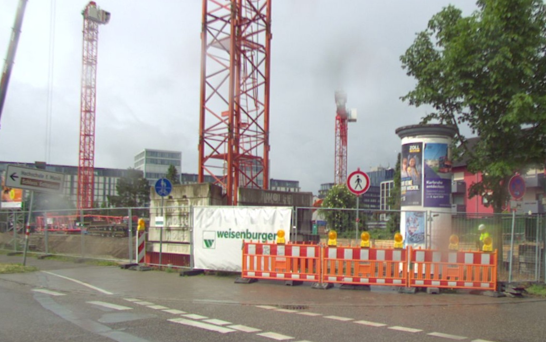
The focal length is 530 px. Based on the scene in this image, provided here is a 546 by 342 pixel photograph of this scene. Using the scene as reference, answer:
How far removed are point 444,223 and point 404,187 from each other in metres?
1.39

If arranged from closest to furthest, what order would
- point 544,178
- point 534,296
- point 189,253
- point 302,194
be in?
point 534,296 → point 544,178 → point 189,253 → point 302,194

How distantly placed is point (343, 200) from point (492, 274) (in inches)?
1700

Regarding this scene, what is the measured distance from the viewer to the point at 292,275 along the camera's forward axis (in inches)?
530

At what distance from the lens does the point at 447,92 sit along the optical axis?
14.7 metres

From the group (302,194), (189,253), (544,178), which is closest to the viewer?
(544,178)

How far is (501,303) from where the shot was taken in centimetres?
1131

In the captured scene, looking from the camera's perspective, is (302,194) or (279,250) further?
(302,194)

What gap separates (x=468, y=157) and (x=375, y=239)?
39.0 m

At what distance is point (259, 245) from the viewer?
542 inches

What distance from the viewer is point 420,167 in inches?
534

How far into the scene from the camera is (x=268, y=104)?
21.8 metres

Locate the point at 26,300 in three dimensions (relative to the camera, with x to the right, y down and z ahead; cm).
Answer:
(-473, 243, 1037)

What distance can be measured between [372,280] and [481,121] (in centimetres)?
594

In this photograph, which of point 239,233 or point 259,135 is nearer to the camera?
point 239,233

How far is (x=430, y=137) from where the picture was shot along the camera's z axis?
1357cm

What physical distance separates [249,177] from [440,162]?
972 cm

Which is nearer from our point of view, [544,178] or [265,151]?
[544,178]

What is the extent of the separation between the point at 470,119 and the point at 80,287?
12.2 m

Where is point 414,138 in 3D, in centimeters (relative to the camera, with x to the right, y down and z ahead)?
(374, -84, 1375)

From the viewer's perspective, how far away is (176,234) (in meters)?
19.5

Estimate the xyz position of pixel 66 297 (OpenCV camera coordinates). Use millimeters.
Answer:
(-4180, 2512, 10901)

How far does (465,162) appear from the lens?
50.5 ft
